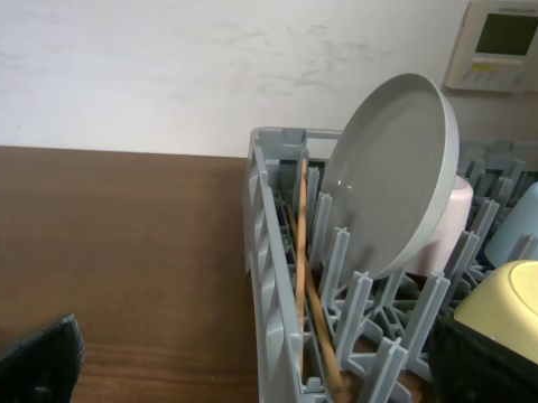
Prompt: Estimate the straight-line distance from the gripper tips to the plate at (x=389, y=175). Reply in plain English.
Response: About 0.263 m from the plate at (x=389, y=175).

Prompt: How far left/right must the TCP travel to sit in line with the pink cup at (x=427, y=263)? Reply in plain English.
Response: For the pink cup at (x=427, y=263): 0.161 m right.

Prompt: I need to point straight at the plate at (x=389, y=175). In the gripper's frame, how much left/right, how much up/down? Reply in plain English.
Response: Go 0.119 m right and 0.042 m down.

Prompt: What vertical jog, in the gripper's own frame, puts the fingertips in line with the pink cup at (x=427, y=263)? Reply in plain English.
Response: Go 0.123 m down.

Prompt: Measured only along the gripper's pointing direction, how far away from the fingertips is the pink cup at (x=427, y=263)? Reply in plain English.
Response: 0.213 m.

